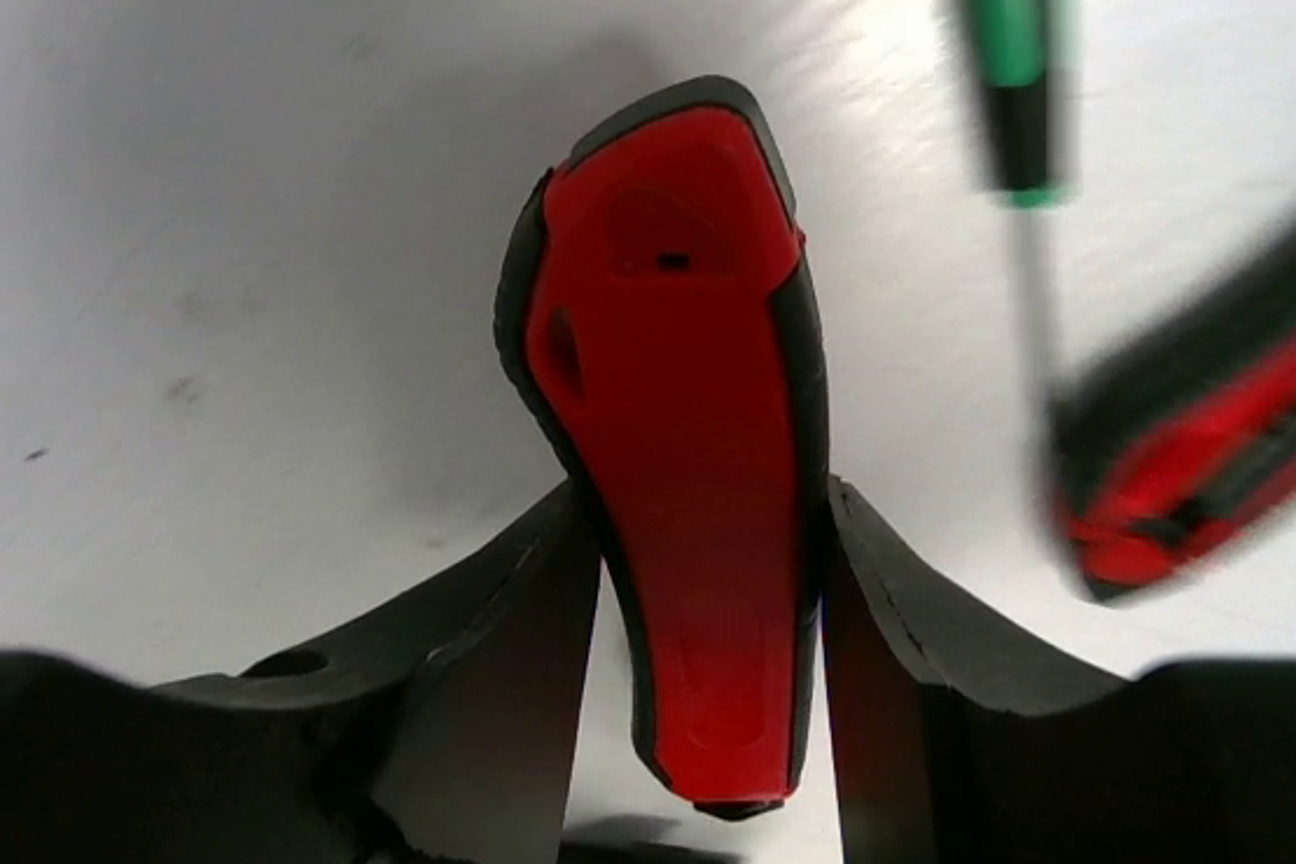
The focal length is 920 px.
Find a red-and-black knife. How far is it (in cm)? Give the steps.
Location: (678, 430)
Edge pixels: (578, 489), (828, 417)
Apparent size = sqrt((828 - 578)**2 + (489 - 417)**2) = 260 px
True size ~ 3.4 cm
Distance = focal length * true size / apparent size = 920 * 3.4 / 260 = 12.0 cm
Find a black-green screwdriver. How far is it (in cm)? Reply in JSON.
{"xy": [1000, 10], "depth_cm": 12.6}
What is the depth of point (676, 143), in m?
0.09
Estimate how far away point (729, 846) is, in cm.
22.0
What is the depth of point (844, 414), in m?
0.16
